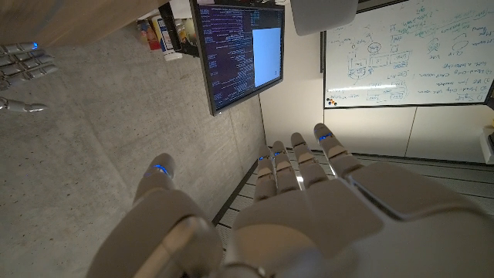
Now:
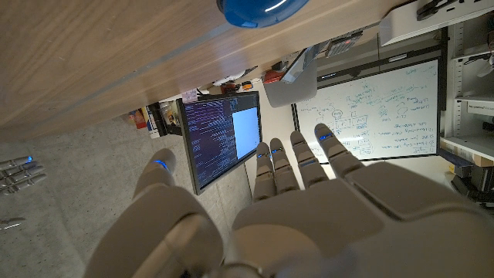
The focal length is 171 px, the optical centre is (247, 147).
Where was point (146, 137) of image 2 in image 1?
[160, 61]
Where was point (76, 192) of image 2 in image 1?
[100, 108]
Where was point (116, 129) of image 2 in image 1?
[130, 48]
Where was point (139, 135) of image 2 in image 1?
[153, 58]
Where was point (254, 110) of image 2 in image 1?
[277, 30]
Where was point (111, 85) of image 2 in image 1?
out of view
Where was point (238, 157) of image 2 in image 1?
[256, 85]
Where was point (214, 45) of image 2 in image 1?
out of view
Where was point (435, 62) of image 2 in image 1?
out of view
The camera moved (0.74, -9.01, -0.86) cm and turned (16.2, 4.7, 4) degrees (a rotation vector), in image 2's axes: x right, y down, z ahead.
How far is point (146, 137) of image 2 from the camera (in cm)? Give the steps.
Same point in image 1: (160, 61)
Lens distortion: small, but non-square pixels can throw off triangulation
Estimated depth ~ 124.9 cm
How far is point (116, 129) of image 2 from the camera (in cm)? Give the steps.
Same point in image 1: (130, 48)
Lens distortion: small, but non-square pixels can throw off triangulation
Estimated depth ~ 107.9 cm
